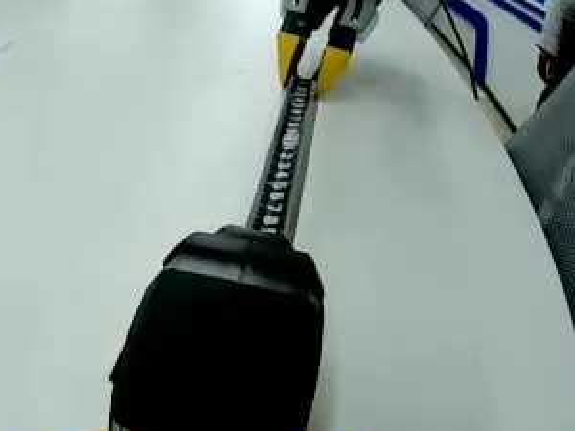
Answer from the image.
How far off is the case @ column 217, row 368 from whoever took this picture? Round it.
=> 7 cm
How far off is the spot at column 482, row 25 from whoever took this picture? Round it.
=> 259 cm
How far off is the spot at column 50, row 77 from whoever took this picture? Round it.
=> 33 cm
